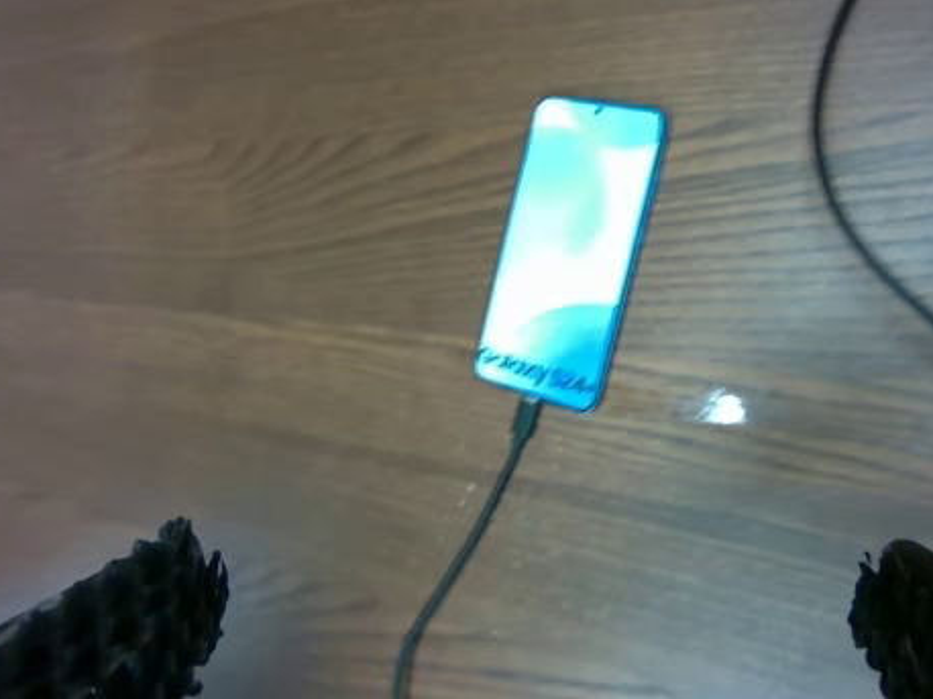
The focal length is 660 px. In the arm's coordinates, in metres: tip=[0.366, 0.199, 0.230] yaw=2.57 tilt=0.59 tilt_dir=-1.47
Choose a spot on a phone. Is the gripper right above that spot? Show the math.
Phone: pixel (591, 159)
Where the gripper would land: (750, 415)
Error right in the picture ≈ -0.079 m
Error up in the picture ≈ 0.128 m
Picture right, in the arm's axes = (cos(yaw), sin(yaw)) = (cos(2.57), sin(2.57)) = (-0.841, 0.541)
Picture up, in the arm's axes = (-sin(yaw), cos(yaw)) = (-0.541, -0.841)
Move = error right × picture right + error up × picture up = -0.079 × (-0.841, 0.541) + 0.128 × (-0.541, -0.841) = (-0.003, -0.150) m
Target = tip + move = (0.366, 0.199) + (-0.003, -0.150) = (0.363, 0.049) m
Length of the move = √((-0.003)² + (-0.150)²) = 0.150 m
Lined up (within 0.02 m)? 0.150 ≥ 0.02, so no
